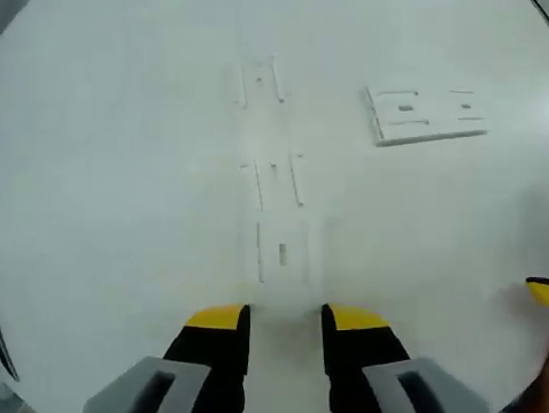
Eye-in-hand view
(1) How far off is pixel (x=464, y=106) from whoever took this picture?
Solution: 0.134 m
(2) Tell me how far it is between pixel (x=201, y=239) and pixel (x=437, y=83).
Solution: 0.200 m
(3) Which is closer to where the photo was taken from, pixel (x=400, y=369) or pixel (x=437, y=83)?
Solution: pixel (x=400, y=369)
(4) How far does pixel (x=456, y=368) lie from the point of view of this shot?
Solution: 0.115 m
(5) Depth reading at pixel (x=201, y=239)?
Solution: 0.133 m
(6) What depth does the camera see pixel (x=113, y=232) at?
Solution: 0.136 m
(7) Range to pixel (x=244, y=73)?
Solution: 0.144 m
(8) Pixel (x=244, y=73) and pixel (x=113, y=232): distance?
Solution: 0.137 m
